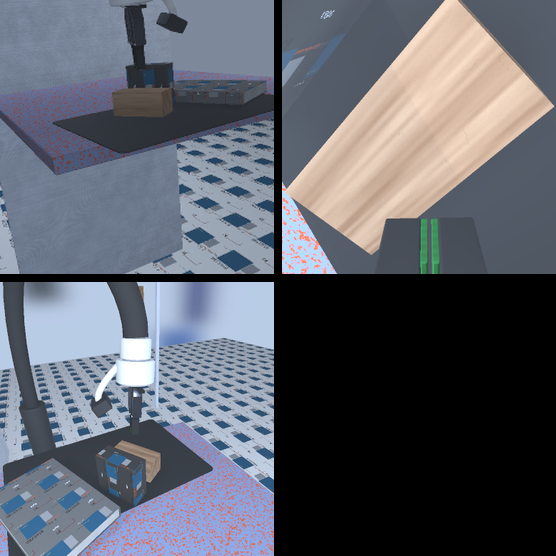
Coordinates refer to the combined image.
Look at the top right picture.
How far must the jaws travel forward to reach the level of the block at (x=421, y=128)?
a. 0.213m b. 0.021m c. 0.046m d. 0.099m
c. 0.046m

